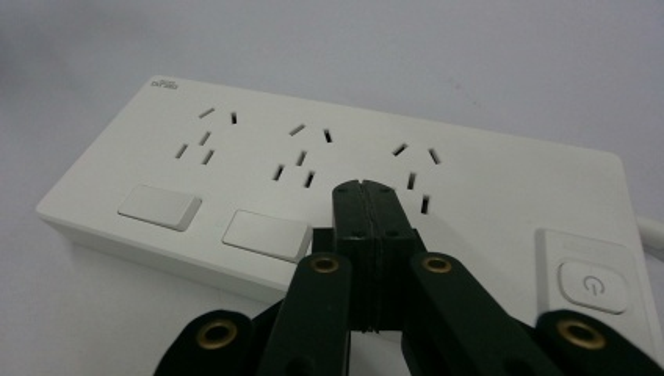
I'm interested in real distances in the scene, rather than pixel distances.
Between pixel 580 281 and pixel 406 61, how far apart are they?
0.151 metres

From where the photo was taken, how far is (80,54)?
0.227 metres

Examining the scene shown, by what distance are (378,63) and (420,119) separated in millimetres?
79

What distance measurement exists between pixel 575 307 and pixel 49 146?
0.243 m

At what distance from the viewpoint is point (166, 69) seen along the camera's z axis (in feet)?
0.699

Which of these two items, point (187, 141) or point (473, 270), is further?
point (187, 141)

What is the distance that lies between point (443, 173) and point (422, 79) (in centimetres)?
9.0

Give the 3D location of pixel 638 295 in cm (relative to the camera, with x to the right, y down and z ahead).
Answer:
(9.0, 3.1, 9.9)

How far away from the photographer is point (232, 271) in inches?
4.37

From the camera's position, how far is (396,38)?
0.723ft

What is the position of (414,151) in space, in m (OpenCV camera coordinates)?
(0.033, -0.015, 0.134)

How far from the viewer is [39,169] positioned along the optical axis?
0.562ft

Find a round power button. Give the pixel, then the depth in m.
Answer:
[594,285], 0.101 m

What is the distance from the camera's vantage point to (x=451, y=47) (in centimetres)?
21.2

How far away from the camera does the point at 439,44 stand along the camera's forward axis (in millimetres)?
215

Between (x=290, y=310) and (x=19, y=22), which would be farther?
(x=19, y=22)

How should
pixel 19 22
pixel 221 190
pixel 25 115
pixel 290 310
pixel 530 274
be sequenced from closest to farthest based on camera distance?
pixel 290 310 → pixel 530 274 → pixel 221 190 → pixel 25 115 → pixel 19 22

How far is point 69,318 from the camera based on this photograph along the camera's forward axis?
0.128 m
